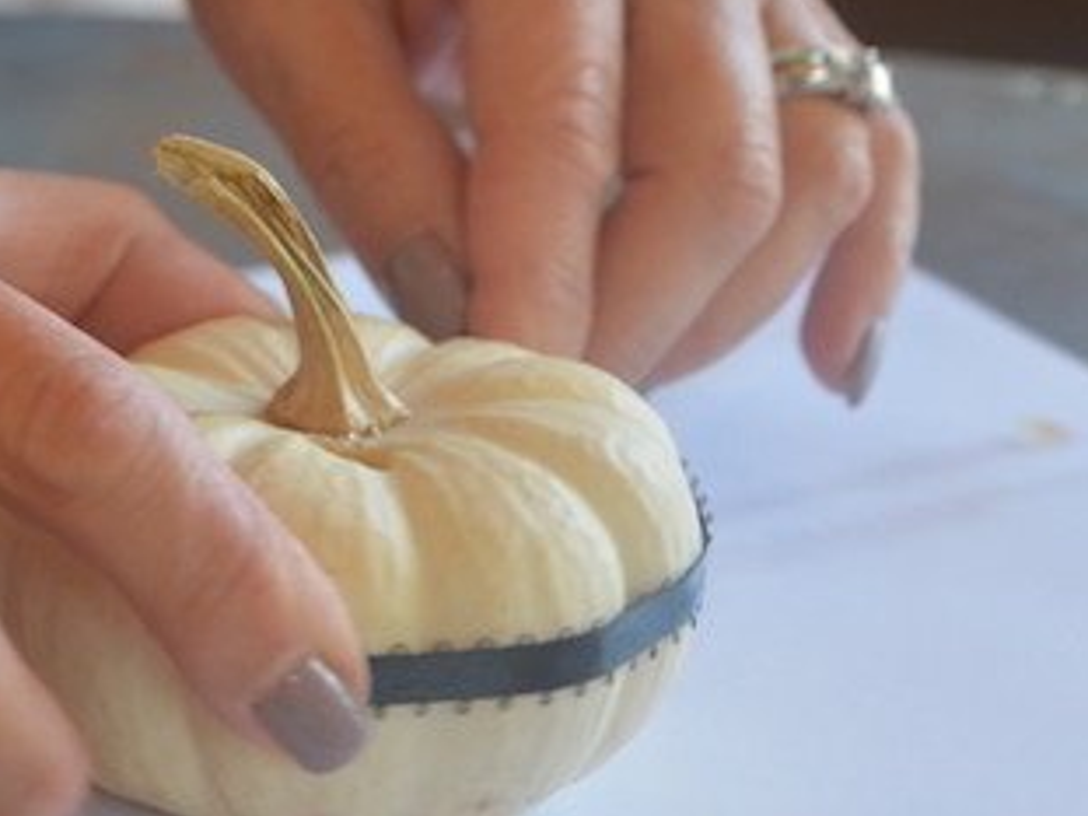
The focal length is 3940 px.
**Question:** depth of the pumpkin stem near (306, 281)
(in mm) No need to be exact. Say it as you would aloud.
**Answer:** Four hundred twenty-one millimetres.

